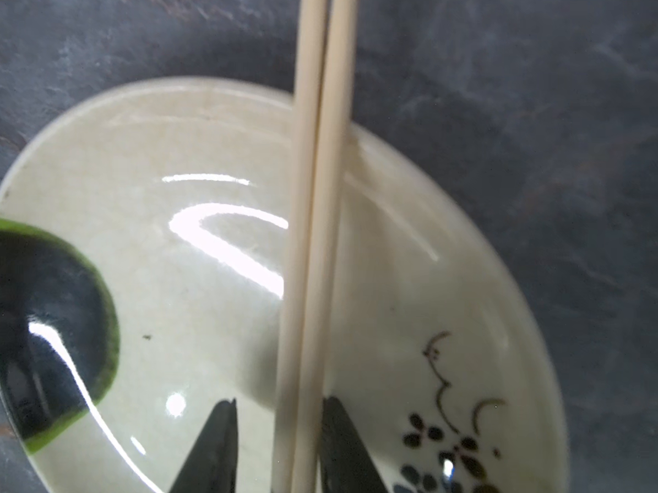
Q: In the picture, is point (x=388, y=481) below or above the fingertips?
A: below
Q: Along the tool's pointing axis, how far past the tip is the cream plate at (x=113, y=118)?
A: 1.8cm
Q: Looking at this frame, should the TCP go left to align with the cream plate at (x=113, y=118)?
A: yep
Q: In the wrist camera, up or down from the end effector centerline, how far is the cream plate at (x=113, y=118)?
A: 6.8cm up
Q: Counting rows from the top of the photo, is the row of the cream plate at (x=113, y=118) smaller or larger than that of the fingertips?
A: smaller
